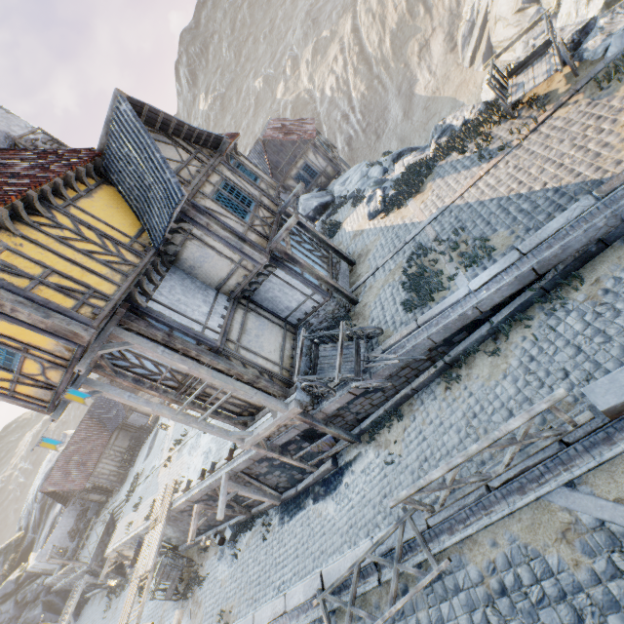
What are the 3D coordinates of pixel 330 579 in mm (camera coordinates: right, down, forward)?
(407, 6042, 7043)

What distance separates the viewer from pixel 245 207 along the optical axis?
36.8ft

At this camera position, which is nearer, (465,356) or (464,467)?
(464,467)

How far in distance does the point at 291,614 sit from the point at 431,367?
7.30 meters

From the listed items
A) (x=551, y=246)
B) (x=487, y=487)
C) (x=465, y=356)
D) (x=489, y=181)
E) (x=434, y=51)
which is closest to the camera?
(x=487, y=487)

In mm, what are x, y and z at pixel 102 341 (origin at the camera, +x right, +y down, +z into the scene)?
(-5198, 739, 7754)

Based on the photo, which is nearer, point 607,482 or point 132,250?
point 607,482

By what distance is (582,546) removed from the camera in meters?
4.34

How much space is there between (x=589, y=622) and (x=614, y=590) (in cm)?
53

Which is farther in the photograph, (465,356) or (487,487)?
(465,356)

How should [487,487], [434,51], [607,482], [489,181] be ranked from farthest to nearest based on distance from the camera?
[434,51] → [489,181] → [487,487] → [607,482]

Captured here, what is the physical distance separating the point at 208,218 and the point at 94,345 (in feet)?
15.3

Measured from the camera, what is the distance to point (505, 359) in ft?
26.0

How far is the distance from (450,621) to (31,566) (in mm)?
44132

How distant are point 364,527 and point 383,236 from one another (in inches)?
426

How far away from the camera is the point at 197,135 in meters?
11.2

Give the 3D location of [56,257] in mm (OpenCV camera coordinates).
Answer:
(-6117, -1293, 7457)

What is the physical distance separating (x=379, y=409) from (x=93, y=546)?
1246 inches

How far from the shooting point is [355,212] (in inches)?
682

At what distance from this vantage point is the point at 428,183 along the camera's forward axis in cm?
1255

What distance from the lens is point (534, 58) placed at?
9.63m

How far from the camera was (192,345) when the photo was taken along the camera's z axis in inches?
372

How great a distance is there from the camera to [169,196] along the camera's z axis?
892 centimetres
